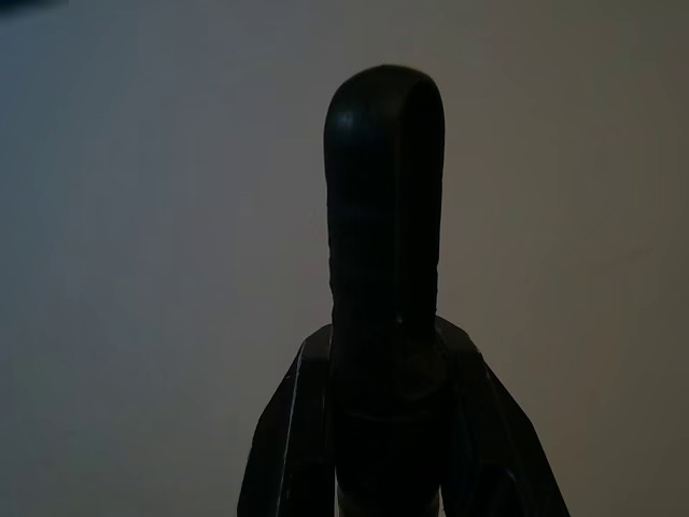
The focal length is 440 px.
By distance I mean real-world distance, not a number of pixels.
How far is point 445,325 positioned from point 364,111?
4.9 cm

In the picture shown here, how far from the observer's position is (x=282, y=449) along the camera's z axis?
0.213 ft

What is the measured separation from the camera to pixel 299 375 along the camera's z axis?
0.076 m

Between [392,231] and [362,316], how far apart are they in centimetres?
1.4

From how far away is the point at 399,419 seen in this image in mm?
72

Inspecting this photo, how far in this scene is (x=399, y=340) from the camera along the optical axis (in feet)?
0.222

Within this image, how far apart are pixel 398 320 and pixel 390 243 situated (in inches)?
0.49

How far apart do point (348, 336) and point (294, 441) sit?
18 millimetres

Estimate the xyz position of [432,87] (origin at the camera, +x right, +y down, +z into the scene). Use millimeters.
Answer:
(12, -24, 62)

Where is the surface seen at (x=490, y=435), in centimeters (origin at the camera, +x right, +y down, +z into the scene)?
(2.3, 2.8, 6.7)

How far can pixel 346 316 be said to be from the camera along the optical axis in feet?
0.219

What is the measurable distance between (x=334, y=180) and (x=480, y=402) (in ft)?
0.145

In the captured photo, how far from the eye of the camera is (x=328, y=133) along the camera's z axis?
6.2cm

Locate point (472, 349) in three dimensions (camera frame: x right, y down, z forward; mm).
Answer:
(24, 18, 84)

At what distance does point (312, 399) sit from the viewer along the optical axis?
2.81 inches

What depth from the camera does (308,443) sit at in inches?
2.58

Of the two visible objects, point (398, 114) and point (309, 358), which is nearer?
point (398, 114)

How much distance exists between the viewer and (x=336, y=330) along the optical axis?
0.070 m
